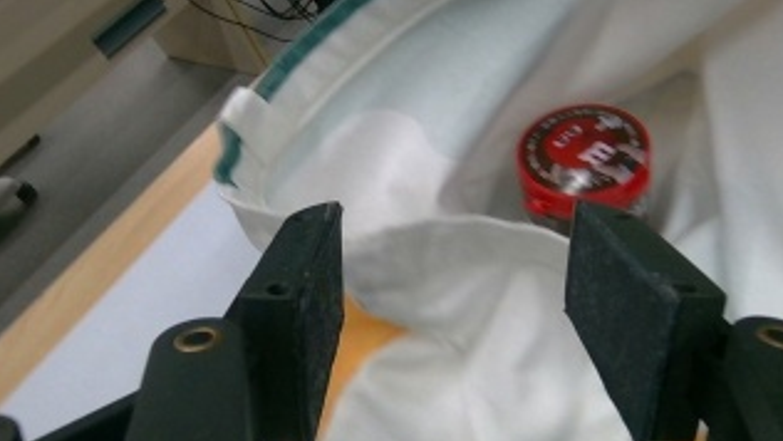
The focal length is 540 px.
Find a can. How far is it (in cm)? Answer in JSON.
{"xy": [581, 157], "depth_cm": 25.8}
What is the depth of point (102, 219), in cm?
151.0
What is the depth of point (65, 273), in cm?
47.5
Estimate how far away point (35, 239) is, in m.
1.551
